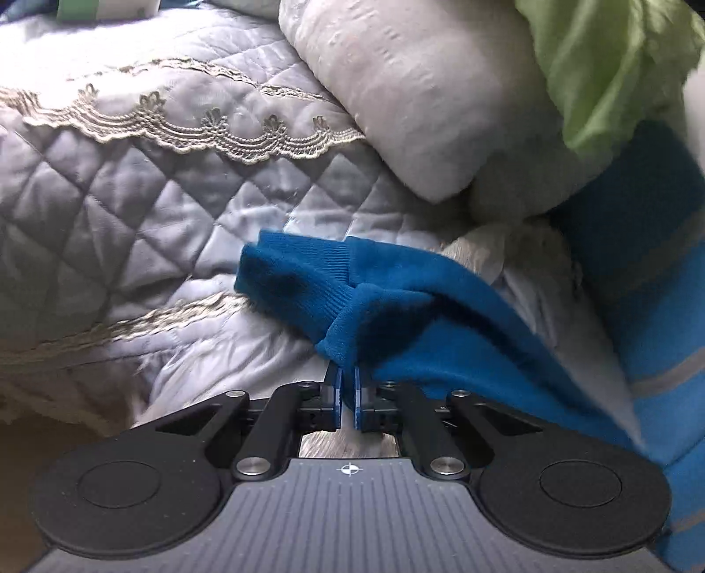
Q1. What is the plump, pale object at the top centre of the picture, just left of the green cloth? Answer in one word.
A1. Pillow

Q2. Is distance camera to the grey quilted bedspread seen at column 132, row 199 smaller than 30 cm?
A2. yep

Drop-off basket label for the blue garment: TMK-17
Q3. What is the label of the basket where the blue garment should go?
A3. The blue garment should go in the basket labelled TMK-17.

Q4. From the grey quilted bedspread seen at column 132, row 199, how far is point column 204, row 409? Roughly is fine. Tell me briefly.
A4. Best guess: 14 cm.

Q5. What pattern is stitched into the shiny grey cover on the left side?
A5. A diamond-shaped grid

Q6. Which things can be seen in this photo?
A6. There is a grey quilted bedspread with lace-like trim, pale pillows, a blue garment, a green cloth, a blue striped fabric and a black and grey gripper.

